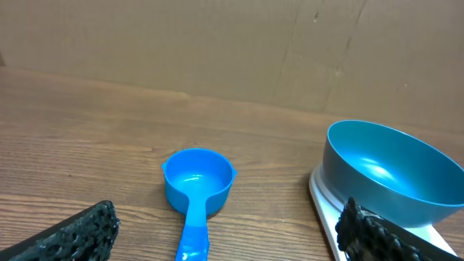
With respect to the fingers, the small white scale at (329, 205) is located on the right.
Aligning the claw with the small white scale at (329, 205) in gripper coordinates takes 12.8 cm to the right and 15.3 cm down.
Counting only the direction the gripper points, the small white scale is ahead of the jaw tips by 16.5 cm.
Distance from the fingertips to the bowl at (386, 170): 36.3 cm.
